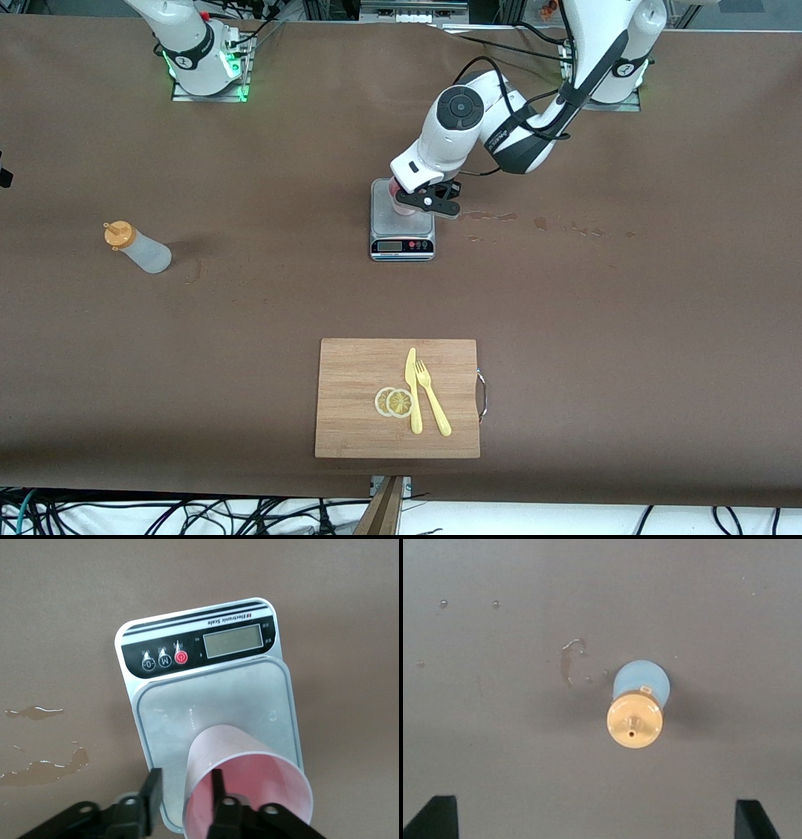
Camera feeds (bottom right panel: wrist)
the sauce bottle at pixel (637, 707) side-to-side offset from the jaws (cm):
1.9 to the right
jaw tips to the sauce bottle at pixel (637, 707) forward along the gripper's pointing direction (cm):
28.1
